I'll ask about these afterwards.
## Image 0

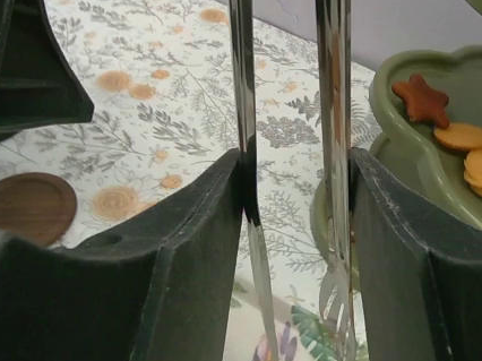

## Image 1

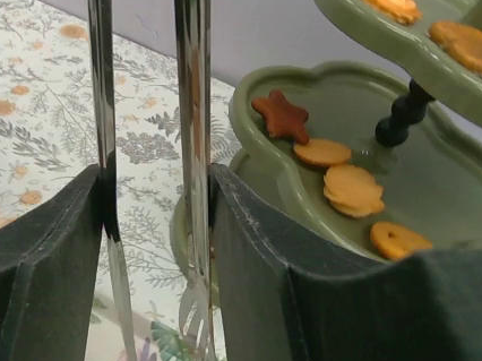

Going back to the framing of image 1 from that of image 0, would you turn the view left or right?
right
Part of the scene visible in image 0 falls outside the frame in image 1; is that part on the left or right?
left
